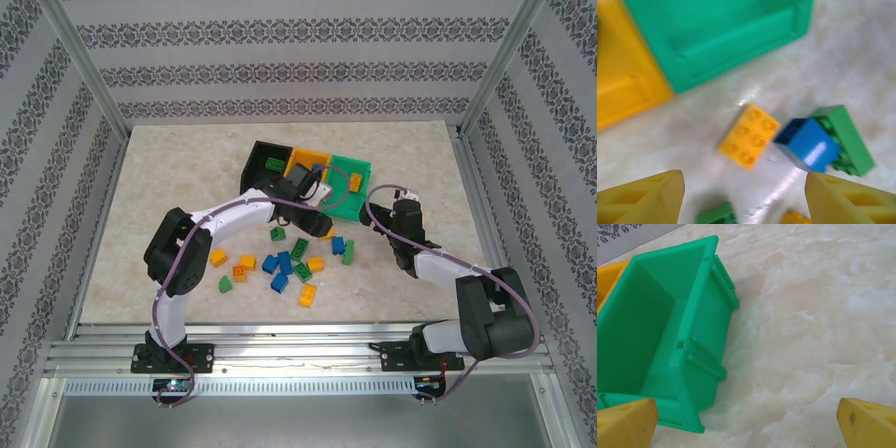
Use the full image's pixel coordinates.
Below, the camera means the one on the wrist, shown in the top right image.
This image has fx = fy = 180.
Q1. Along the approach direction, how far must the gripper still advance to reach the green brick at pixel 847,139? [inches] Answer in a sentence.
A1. Depth-wise, along the approach, the green brick at pixel 847,139 lies in front of the fingers by 2.4 inches.

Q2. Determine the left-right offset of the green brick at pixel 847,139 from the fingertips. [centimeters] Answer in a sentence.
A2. Measured sideways from the fingers, the position of the green brick at pixel 847,139 is 8.8 centimeters to the right.

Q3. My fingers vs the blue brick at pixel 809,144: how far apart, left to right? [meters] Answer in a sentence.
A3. Lining my fingers up with the blue brick at pixel 809,144 takes a sideways move of 0.052 meters to the right.

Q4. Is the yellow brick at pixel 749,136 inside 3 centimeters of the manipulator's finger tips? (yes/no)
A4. No.

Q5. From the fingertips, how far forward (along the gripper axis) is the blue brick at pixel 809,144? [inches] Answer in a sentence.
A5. Along the gripper's pointing direction, the blue brick at pixel 809,144 lies ahead of the fingertips by 2.1 inches.

